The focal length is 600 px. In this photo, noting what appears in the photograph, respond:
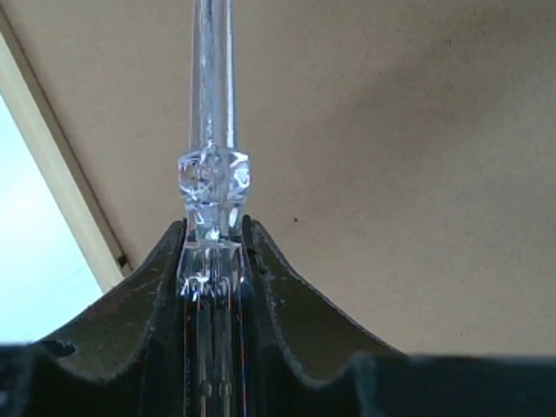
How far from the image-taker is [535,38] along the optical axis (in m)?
0.180

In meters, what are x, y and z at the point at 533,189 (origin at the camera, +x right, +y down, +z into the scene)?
(0.084, -0.007, 0.202)

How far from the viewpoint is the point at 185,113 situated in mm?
223

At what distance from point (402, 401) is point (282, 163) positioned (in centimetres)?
19.0

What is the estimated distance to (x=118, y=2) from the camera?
0.209 metres

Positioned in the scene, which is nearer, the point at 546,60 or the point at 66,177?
the point at 546,60

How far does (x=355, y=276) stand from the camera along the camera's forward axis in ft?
0.775

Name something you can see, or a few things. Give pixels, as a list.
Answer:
- clear-handled screwdriver (210, 44)

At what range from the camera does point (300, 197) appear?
8.91 inches

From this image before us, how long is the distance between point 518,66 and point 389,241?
0.076 meters

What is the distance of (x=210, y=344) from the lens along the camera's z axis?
0.337 ft

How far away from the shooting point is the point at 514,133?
195mm

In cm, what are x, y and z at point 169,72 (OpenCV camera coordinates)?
(-4.0, -5.1, 21.7)

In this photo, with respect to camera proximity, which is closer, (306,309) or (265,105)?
(306,309)

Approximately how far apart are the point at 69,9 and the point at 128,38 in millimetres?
26

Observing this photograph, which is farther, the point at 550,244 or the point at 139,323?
the point at 550,244

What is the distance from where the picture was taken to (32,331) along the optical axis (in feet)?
1.024

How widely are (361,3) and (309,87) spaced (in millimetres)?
33
